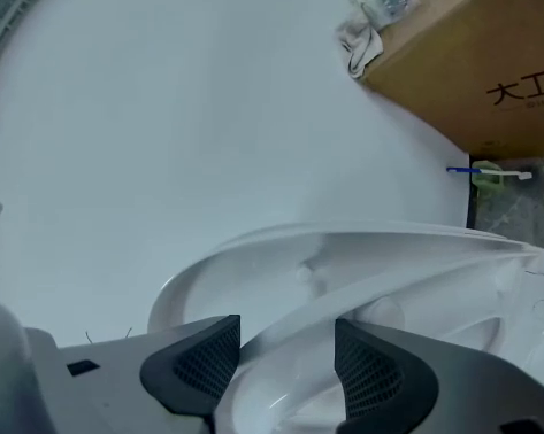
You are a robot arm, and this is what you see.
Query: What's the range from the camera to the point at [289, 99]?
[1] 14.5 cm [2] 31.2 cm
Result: 2
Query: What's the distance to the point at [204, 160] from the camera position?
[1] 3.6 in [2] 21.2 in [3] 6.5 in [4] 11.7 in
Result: 4
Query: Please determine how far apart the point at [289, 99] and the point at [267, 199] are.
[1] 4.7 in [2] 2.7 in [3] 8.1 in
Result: 3
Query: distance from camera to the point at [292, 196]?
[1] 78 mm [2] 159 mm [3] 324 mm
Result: 3
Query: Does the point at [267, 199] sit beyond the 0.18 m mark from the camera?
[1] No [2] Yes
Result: 2
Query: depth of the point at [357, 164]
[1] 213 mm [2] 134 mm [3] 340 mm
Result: 3
